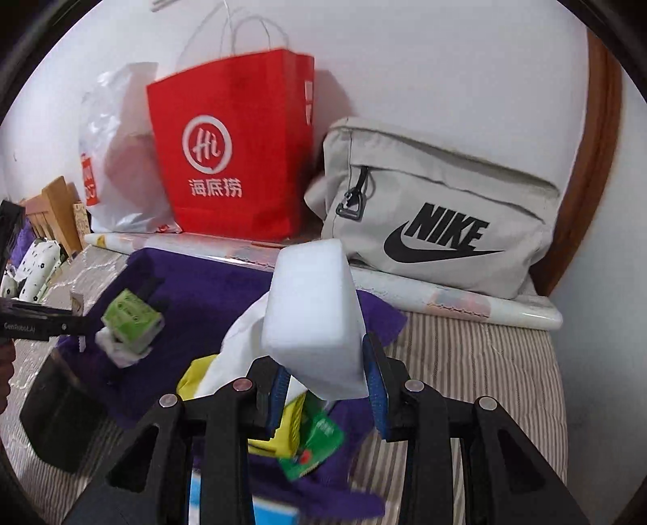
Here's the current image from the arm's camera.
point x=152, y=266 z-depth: 29.8 centimeters.
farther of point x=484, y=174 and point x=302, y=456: Point x=484, y=174.
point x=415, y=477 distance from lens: 4.1 centimeters.
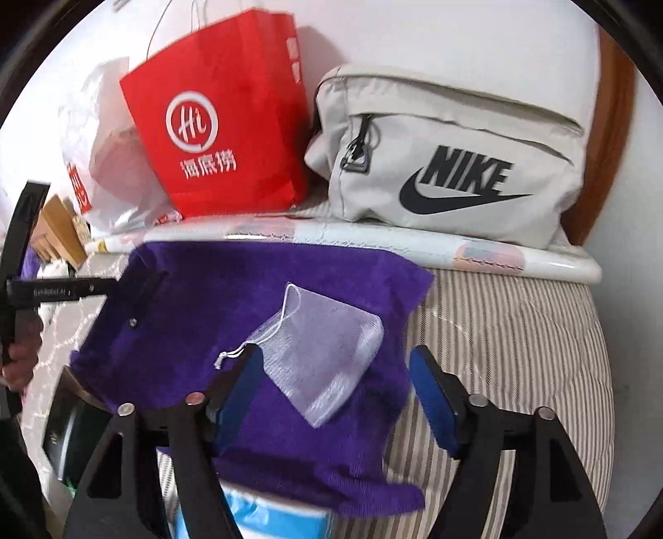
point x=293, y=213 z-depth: 33.9 centimeters.
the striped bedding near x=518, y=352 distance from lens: 19.0 centimeters.
